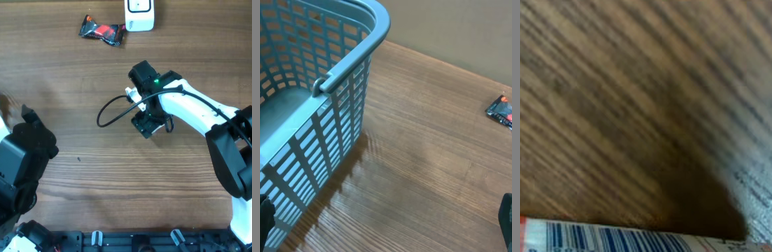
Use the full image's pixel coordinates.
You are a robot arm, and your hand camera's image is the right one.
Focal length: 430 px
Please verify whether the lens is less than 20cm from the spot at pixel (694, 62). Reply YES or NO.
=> YES.
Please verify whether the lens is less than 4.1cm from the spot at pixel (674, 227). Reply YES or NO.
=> NO.
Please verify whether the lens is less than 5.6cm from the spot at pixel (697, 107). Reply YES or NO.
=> NO.
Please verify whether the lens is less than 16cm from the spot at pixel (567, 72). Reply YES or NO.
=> YES.
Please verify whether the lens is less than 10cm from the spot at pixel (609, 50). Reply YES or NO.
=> YES.
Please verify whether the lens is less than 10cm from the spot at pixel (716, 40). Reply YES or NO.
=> YES.
